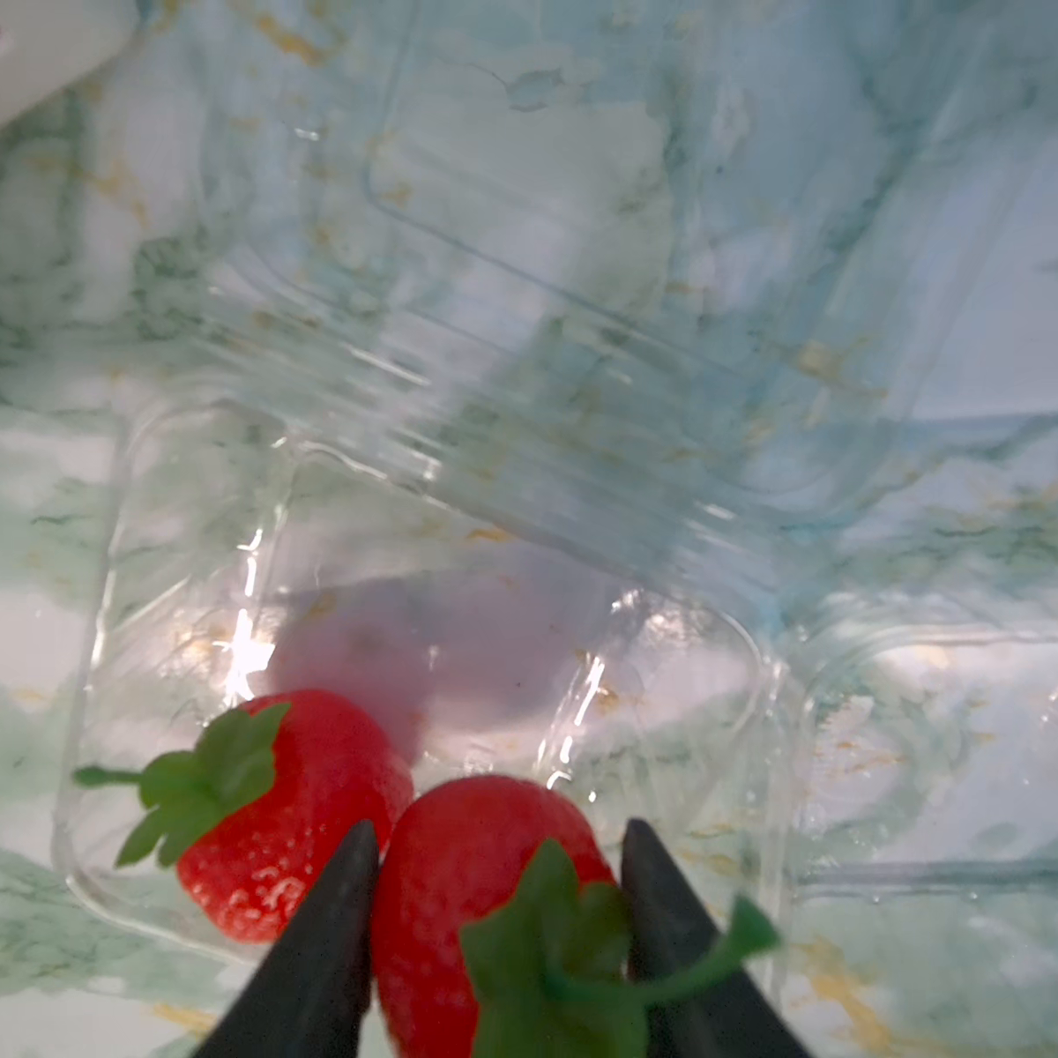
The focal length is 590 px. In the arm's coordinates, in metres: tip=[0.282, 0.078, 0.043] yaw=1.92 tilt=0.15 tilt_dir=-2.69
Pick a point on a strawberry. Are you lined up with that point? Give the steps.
Strawberry: pixel (463, 880)
Going straight down, the gripper lands at: (477, 857)
Error right in the picture ≈ -0.002 m
Error up in the picture ≈ 0.012 m (as if seen from straight overhead; perspective puts the point's pixel below the landing spot)
Picture right, in the arm's axes = (cos(yaw), sin(yaw)) = (cos(1.92), sin(1.92)) = (-0.342, 0.940)
Picture up, in the arm's axes = (-sin(yaw), cos(yaw)) = (-0.940, -0.342)
Move = error right * picture right + error up * picture up = -0.002 * (-0.342, 0.940) + 0.012 * (-0.940, -0.342) = (-0.011, -0.006) m
New position = tip + move = (0.282, 0.078) + (-0.011, -0.006) = (0.271, 0.072) m
Length of the move = sqrt((-0.011)^2 + (-0.006)^2) = 0.013 m
Lined up (within 0.02 m)? 0.013 < 0.02, so yes
